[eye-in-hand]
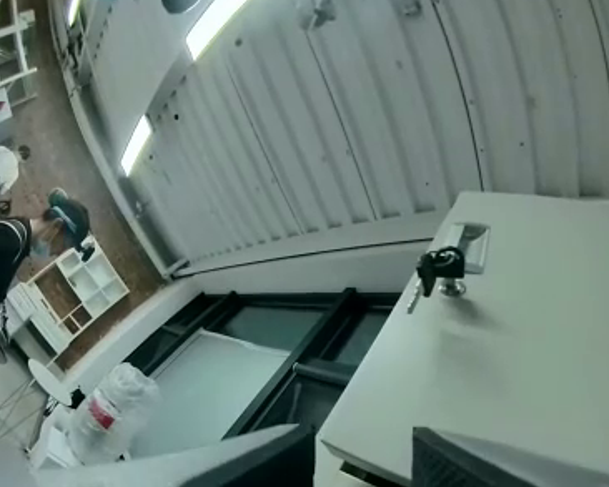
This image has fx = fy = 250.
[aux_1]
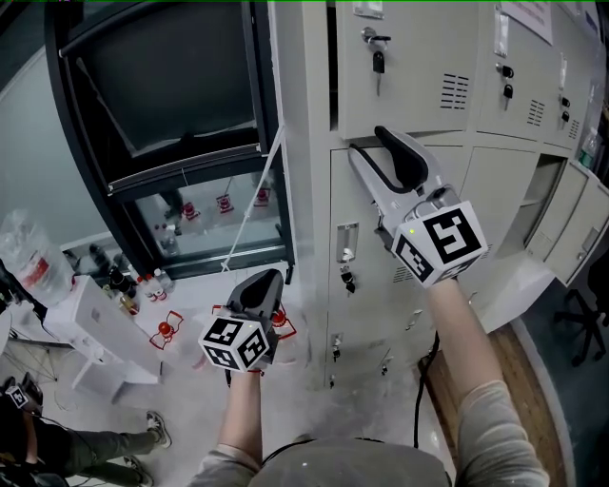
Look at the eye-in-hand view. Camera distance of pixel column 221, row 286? Approximately 10.8 feet
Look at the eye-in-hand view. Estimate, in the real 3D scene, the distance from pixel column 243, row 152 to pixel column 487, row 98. Approximately 6.2 feet
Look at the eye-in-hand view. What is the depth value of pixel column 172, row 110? Approximately 8.7 feet
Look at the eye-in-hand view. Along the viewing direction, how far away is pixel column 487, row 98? Approximately 3.4 feet
